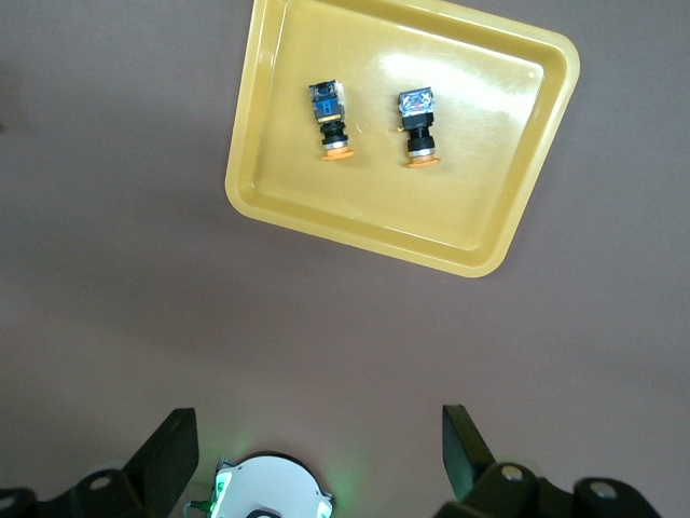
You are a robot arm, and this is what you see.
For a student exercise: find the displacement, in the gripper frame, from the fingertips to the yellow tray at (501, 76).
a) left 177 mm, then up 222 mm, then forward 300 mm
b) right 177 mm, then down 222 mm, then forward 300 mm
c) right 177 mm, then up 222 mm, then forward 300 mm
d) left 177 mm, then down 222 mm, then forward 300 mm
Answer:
c
